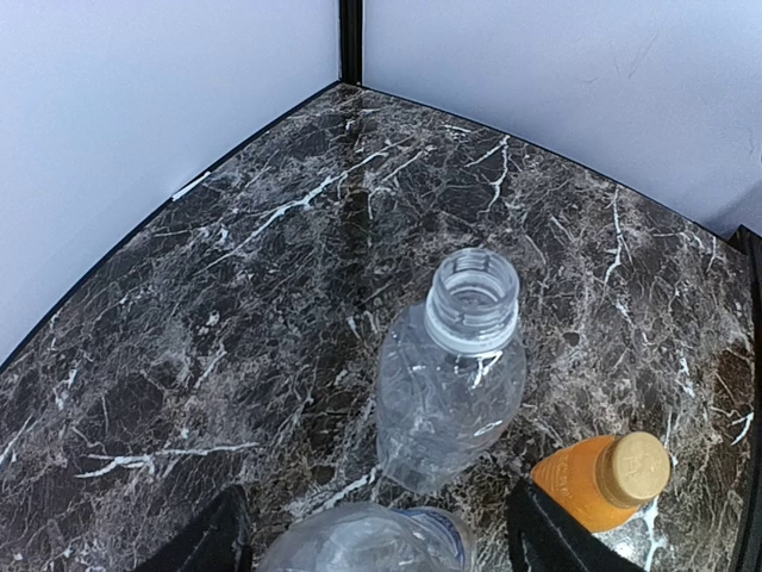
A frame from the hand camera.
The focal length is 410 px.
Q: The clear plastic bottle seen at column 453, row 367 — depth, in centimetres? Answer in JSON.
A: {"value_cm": 13.5}
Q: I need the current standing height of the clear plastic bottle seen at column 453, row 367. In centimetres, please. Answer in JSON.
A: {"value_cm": 20.6}
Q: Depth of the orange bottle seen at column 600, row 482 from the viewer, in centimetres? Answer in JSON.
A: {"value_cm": 17.5}
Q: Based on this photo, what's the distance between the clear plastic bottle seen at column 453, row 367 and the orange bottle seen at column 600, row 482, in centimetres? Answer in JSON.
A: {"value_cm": 12.5}
